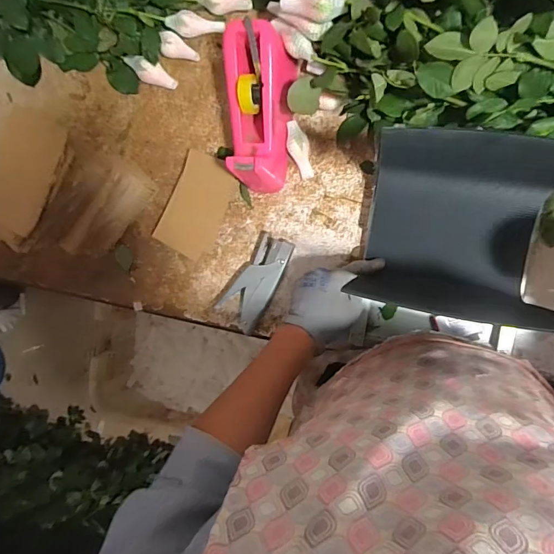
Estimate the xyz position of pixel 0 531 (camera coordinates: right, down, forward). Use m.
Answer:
(-0.829, 0.768, 1.331)

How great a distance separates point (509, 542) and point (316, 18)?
0.507 metres

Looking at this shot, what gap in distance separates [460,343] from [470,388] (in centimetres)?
11.6

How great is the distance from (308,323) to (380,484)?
0.871 ft

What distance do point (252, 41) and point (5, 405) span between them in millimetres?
1711

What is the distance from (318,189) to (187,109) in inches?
9.43

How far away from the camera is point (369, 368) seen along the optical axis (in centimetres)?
41.6

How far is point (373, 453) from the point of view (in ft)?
0.817

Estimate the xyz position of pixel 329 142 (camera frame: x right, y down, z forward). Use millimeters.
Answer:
(79, -199, 585)

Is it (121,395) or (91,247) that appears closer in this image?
(91,247)

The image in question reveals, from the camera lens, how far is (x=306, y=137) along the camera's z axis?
1.870ft

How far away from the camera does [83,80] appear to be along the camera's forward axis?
664 millimetres

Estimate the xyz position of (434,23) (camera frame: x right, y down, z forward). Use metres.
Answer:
(0.172, -0.276, 0.419)

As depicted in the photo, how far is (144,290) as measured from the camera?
66.7 centimetres

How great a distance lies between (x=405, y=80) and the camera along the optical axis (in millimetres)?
449

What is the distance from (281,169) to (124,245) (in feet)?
0.921

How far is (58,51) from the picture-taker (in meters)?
0.651

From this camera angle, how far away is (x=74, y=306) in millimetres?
1784

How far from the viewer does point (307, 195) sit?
1.966ft

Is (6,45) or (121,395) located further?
(121,395)

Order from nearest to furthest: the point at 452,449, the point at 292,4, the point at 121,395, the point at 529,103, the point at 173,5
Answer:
the point at 452,449 < the point at 529,103 < the point at 292,4 < the point at 173,5 < the point at 121,395

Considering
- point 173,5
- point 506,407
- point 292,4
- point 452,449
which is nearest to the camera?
point 452,449

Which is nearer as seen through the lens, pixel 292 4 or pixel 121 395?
pixel 292 4
